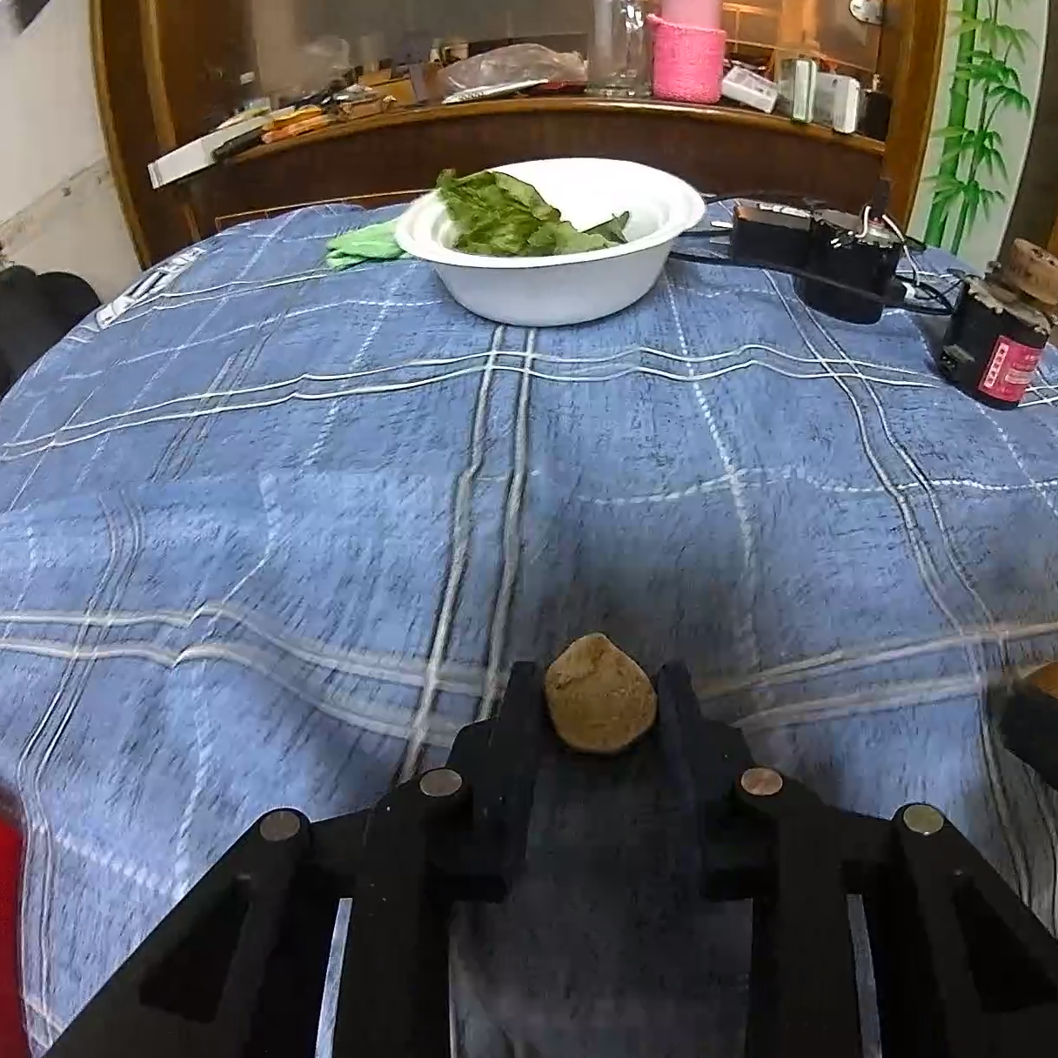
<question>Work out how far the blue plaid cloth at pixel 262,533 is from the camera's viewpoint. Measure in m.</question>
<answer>In this image, the depth of the blue plaid cloth at pixel 262,533 is roughly 0.157 m.</answer>
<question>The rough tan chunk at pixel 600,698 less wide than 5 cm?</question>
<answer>yes</answer>
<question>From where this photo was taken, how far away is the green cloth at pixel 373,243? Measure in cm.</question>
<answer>The z-distance from the camera to the green cloth at pixel 373,243 is 30.8 cm.</answer>
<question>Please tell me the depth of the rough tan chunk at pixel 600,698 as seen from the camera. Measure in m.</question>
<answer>Looking through the camera, the rough tan chunk at pixel 600,698 is about 0.110 m away.</answer>
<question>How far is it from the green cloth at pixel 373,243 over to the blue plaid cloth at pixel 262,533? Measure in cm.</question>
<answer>Taking depth into account, the green cloth at pixel 373,243 and the blue plaid cloth at pixel 262,533 are 25.8 cm apart.</answer>
